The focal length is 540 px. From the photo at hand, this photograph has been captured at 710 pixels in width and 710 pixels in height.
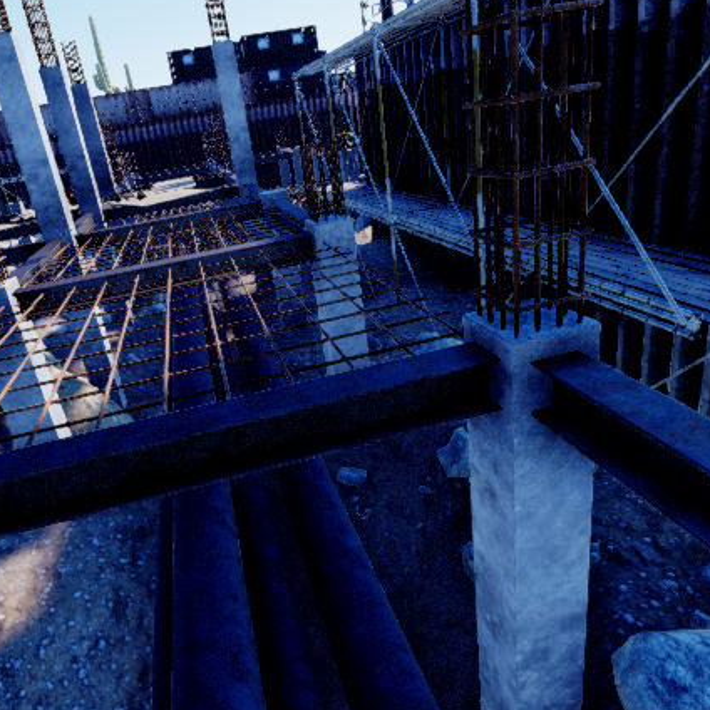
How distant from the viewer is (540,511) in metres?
4.03

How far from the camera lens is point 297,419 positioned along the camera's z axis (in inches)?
137

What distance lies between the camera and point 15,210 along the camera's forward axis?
75.6 ft

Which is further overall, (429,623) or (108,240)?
(108,240)

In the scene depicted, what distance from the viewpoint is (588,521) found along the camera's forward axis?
421 cm

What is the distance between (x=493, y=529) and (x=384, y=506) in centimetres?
440

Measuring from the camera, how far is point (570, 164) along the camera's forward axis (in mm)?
3136

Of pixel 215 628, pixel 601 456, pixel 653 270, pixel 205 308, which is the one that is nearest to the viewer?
pixel 601 456

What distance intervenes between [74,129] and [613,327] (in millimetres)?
14771

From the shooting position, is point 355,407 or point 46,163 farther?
point 46,163

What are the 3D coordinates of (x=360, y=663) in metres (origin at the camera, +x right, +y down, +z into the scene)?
(0.01, 2.59, 4.73)

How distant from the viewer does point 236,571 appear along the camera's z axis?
4.99 meters

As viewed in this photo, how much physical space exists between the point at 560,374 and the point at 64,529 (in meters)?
7.93

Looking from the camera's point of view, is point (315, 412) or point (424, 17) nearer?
point (315, 412)

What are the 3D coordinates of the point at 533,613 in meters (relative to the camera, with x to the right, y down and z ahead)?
(1.31, 1.95, 4.41)

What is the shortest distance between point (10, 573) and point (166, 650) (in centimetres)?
391

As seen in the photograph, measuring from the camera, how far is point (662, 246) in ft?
25.4

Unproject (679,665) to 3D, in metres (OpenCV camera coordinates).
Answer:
(2.33, 2.27, 4.44)

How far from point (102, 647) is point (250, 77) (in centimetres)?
4147

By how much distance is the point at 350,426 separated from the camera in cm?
361

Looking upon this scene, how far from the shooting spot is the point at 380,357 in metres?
11.4

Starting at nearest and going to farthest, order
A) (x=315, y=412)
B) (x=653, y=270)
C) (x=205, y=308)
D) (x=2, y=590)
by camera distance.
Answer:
1. (x=315, y=412)
2. (x=653, y=270)
3. (x=2, y=590)
4. (x=205, y=308)

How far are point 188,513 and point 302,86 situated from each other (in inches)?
1659
